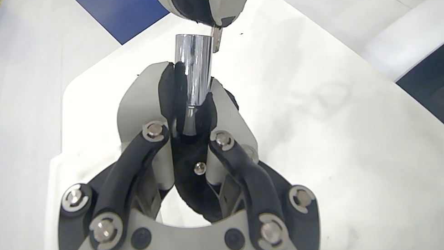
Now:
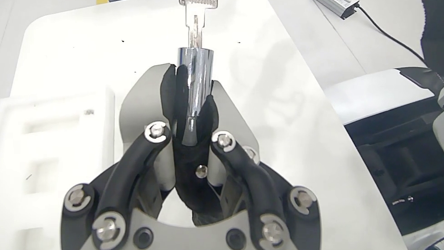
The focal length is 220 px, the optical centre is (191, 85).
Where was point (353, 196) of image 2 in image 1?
[423, 149]
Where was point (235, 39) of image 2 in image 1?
[237, 31]
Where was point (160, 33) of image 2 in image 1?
[168, 54]
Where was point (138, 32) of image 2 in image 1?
[149, 62]
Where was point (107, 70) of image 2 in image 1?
hidden
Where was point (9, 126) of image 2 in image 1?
[64, 179]
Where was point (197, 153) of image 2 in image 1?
moved
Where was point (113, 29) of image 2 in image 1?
[128, 68]
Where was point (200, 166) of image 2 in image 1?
moved
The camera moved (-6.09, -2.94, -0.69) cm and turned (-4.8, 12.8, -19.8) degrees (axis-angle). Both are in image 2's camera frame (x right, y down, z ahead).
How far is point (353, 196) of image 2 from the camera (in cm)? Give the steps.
Same point in image 1: (423, 149)
Lens distortion: too large to triangulate
Estimated depth ≈ 31.1 cm
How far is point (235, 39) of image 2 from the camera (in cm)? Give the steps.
Same point in image 1: (237, 31)
Lens distortion: small
Without the rotation = (237, 31) rotated by (4.8, -12.8, 19.8) degrees = (207, 24)
Parallax in x = 207 - 235 = -28 px
Pixels from centre = 207 - 191 = 16 px
Depth = (focal length · move right - pixels from centre · move ahead) / parallax = (220 · (-6.09) - 16 · (-0.69)) / (-28) = (-1339.8 - (-11.04)) / (-28) = -1328.76 / (-28) = 47.5 cm
